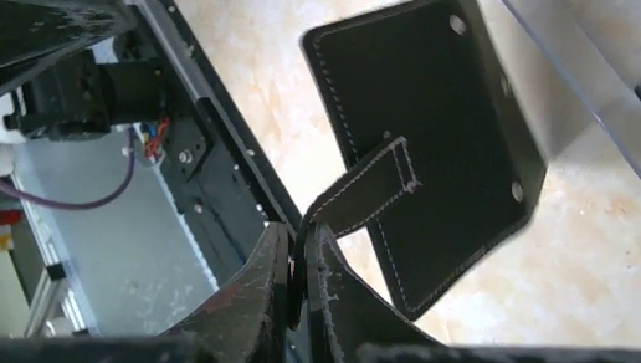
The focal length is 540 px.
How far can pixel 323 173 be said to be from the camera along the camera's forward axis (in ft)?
1.383

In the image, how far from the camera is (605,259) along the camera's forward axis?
0.929 feet

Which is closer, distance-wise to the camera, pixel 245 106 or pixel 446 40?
pixel 446 40

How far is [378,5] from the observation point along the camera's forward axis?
1.161 feet

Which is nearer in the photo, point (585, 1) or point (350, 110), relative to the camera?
point (350, 110)

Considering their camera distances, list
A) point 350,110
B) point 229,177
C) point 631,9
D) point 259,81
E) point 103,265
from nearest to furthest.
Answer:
point 350,110 < point 631,9 < point 259,81 < point 229,177 < point 103,265

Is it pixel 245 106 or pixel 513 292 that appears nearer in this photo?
pixel 513 292

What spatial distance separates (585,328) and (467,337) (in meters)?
0.079

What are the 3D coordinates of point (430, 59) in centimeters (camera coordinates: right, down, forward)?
(4.2, -4.7, 20.3)

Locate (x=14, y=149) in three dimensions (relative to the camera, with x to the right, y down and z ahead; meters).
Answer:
(-0.559, -0.058, 0.967)

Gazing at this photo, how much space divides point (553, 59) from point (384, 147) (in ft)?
0.510

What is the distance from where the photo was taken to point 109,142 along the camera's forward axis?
2.218 ft

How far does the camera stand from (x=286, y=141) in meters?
0.445

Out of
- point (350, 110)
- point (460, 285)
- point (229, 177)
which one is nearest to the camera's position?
point (350, 110)

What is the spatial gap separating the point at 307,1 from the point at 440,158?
9.57 inches

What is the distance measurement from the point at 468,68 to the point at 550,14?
0.313 ft

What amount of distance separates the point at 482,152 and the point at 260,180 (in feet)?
0.981

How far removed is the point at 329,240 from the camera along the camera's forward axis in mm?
129

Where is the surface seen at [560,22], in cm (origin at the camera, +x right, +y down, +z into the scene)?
(12.5, -8.2, 27.5)

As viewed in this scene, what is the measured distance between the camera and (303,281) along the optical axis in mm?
115

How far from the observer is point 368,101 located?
17.9cm

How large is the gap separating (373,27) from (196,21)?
358mm

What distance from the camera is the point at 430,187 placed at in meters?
0.192
